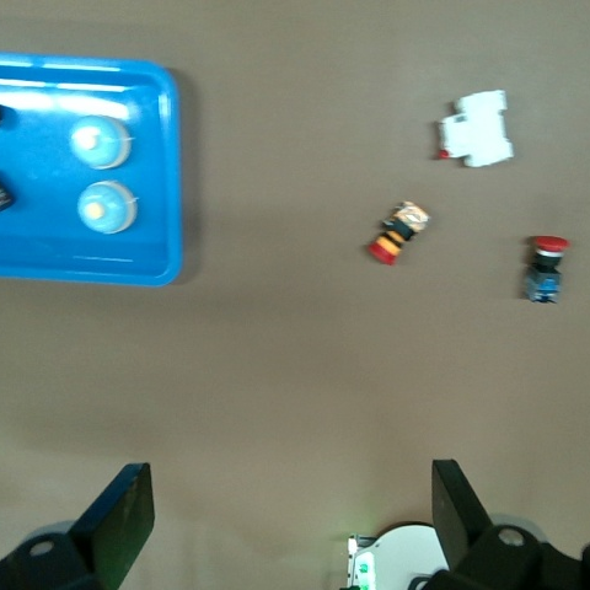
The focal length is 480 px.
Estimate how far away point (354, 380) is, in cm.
66.6
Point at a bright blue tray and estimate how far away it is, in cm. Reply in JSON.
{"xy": [38, 239], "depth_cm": 62.7}
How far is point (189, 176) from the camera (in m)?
0.59
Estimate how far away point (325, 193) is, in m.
0.59
